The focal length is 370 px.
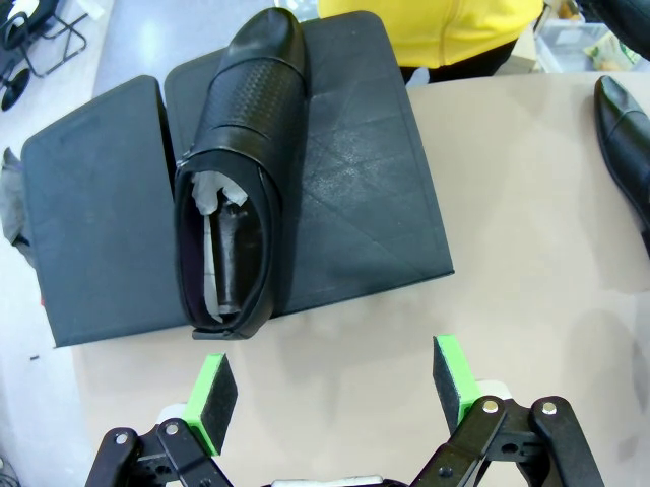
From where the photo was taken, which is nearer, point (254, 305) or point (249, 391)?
point (254, 305)

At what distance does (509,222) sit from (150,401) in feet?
1.49

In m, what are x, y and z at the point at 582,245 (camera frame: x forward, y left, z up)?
(0.343, -0.283, 0.005)

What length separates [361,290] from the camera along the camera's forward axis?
1.009ft

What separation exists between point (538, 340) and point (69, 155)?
53.2cm

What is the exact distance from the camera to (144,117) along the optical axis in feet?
1.01

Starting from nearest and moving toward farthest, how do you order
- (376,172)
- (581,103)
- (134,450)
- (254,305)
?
(134,450) → (254,305) → (376,172) → (581,103)

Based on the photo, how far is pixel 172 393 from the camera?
376mm

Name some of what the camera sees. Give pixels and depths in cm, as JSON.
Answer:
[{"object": "matte-black stand", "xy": [356, 193], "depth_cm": 30.3}]

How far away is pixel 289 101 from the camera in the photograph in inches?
10.05

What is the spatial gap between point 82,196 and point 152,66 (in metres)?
1.69

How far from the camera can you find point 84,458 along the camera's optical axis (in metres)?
1.30

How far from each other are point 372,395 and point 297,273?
14.9cm

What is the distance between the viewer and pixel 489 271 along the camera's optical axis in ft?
1.16

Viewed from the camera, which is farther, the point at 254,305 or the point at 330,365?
the point at 330,365

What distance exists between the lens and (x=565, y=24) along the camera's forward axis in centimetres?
122.2

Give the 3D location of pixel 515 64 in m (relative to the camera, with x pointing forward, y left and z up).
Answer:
(1.198, -0.741, 0.732)

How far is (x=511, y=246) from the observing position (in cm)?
35.5
